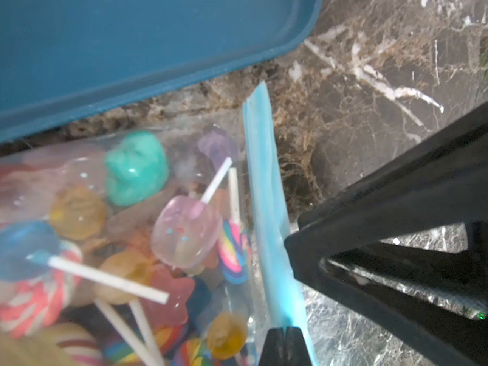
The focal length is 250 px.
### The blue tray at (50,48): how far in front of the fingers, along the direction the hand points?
0.029 m.

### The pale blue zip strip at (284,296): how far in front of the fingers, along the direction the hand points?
0.007 m.

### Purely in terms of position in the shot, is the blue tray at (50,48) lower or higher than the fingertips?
Higher.

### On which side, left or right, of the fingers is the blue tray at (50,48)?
Left.

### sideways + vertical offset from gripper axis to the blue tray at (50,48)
Left: 0.073 m, up: 0.092 m.

